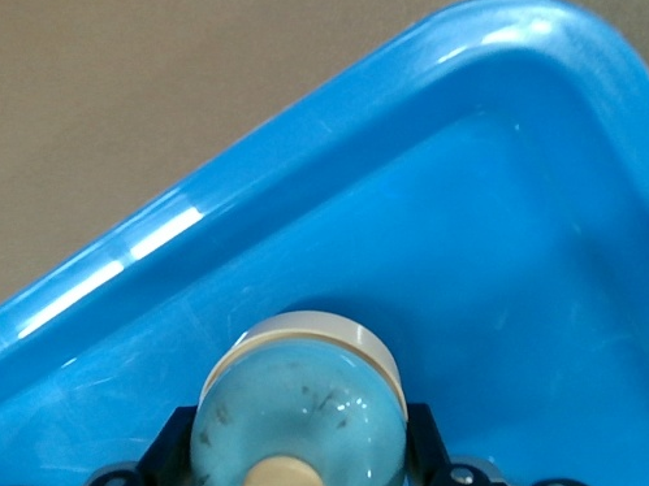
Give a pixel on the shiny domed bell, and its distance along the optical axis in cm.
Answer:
(295,441), 11.5 cm

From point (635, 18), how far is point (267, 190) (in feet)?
0.369

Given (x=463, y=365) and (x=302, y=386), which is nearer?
(x=302, y=386)

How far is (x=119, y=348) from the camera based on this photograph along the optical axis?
17.4cm

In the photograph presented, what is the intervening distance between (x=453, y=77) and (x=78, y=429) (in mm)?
172

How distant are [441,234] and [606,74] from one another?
0.060 m

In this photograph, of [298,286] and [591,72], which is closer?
[591,72]

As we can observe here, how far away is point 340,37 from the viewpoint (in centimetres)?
15.2

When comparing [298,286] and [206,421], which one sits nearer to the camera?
[206,421]

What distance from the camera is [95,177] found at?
0.565 feet

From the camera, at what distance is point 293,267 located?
0.160 metres

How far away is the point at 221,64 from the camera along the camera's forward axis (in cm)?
15.9

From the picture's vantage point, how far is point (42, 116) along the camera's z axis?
0.173m

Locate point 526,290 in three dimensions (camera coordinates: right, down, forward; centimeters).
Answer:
(6.0, 1.4, 14.8)

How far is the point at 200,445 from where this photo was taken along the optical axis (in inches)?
4.90

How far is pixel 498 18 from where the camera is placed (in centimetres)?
11.2

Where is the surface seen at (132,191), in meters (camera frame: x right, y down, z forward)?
(-0.065, -0.017, 0.171)
